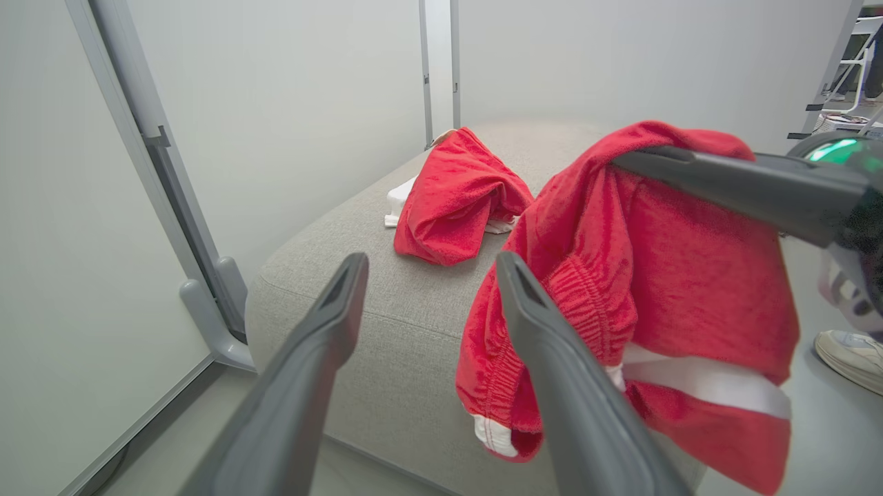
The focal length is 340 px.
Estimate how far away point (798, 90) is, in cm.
84.0
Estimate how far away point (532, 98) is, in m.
1.192
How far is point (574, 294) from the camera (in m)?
0.143
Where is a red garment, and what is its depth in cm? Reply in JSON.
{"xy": [467, 191], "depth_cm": 34.6}
